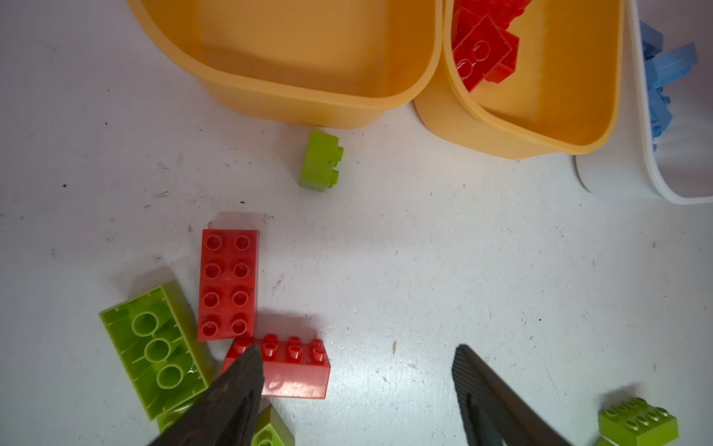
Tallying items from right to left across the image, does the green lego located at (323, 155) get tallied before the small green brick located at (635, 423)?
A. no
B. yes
A
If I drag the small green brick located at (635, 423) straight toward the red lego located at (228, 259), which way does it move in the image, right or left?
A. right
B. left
B
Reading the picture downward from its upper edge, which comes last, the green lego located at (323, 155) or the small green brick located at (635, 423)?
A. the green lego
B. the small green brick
B
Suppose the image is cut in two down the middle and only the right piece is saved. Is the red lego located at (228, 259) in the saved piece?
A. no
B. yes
A
